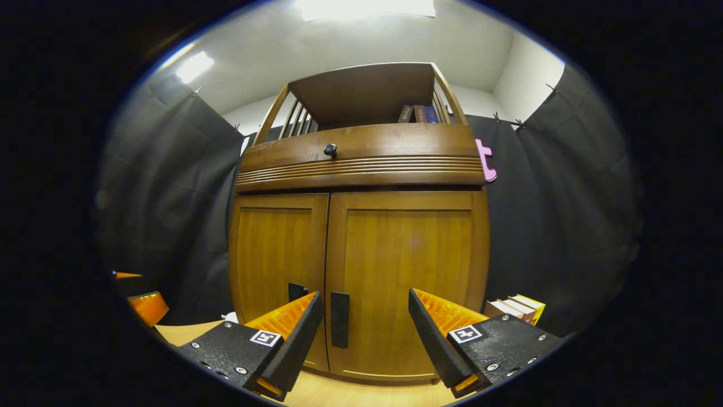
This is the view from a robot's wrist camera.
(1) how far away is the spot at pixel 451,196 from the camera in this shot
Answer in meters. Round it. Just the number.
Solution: 0.29
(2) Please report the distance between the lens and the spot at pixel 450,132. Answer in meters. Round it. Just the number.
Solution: 0.32
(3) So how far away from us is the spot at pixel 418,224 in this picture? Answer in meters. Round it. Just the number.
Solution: 0.29
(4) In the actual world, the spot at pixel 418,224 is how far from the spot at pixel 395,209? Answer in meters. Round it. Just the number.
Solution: 0.05
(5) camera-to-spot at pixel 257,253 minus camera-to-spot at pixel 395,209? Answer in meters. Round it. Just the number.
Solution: 0.06
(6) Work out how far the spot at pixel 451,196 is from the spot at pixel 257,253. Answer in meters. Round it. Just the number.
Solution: 0.44
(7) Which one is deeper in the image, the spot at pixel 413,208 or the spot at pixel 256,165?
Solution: spot at pixel 256,165
